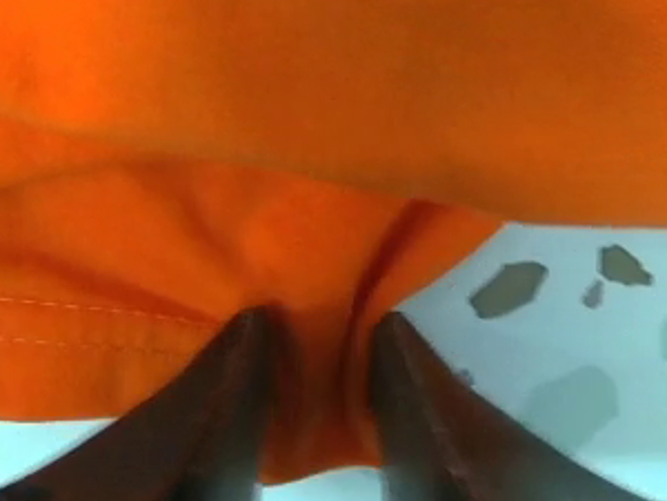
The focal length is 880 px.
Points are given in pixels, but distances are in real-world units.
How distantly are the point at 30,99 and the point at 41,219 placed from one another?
3.2 centimetres

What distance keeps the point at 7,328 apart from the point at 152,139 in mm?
49

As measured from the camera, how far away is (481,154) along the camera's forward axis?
4.00 inches

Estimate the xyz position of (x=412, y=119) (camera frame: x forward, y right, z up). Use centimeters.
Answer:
(10.1, 0.9, 1.5)

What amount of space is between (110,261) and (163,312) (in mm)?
12

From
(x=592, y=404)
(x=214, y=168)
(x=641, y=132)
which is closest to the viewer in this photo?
(x=641, y=132)

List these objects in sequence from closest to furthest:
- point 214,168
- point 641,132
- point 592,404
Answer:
1. point 641,132
2. point 214,168
3. point 592,404

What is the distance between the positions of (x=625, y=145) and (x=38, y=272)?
0.299 ft

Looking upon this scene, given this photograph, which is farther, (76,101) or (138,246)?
(138,246)

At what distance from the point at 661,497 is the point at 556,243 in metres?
0.06

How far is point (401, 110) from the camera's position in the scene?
0.329 feet

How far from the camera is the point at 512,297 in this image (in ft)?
0.48

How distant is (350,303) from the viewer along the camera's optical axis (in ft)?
0.46

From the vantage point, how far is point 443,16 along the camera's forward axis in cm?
9.3

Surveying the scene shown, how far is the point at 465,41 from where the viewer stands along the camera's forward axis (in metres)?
0.09

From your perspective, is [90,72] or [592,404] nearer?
[90,72]

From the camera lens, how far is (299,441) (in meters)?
0.15

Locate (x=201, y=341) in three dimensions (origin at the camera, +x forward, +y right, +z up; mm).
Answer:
(144, -22, -15)

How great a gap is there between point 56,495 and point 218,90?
5.0cm

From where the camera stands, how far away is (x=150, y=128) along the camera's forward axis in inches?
4.23

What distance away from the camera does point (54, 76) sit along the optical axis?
0.11 metres

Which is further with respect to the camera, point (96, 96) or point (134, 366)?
point (134, 366)

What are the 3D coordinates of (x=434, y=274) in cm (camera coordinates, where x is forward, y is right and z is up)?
(13.9, 1.6, -0.4)
